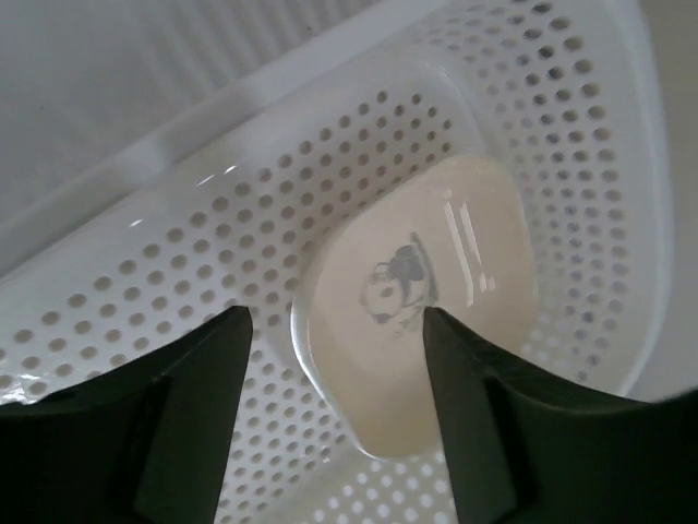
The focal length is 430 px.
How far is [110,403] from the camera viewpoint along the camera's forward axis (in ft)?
0.220

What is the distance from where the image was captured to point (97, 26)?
0.157 m

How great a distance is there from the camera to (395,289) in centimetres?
23.3

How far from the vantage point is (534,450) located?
0.061 metres

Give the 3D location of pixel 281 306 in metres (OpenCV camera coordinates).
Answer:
(-0.036, 0.019, 0.219)

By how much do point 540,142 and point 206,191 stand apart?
17.2 centimetres

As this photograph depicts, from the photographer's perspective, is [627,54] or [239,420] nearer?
[627,54]

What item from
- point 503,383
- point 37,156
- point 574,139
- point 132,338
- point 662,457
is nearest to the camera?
point 662,457

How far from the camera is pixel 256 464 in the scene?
24.1 centimetres

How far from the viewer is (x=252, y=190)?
19.6cm

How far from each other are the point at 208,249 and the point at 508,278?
17.4 cm

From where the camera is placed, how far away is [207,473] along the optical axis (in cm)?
10.5

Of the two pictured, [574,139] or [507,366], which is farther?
[574,139]

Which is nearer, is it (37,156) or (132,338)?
(37,156)

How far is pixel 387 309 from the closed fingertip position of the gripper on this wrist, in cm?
9.0

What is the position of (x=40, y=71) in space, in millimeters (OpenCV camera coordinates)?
(-113, -72, 154)

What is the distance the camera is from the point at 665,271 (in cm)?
22.2

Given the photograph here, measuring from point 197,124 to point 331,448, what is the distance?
21.7 centimetres

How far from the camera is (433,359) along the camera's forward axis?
134 mm

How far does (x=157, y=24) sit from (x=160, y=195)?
0.218 ft

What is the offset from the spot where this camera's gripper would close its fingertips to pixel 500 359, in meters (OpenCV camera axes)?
(0.038, 0.004, -0.056)

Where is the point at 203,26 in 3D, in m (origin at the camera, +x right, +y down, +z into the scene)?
(-0.061, -0.098, 0.173)

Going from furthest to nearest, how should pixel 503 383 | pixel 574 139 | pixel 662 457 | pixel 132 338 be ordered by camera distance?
pixel 574 139
pixel 132 338
pixel 503 383
pixel 662 457

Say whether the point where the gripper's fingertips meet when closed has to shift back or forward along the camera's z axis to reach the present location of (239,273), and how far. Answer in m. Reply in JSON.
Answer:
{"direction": "forward", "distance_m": 0.055}

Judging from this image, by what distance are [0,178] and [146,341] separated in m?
0.085

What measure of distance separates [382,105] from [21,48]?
14.6cm

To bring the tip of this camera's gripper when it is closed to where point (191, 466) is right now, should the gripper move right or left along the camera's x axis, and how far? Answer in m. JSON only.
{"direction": "left", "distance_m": 0.030}
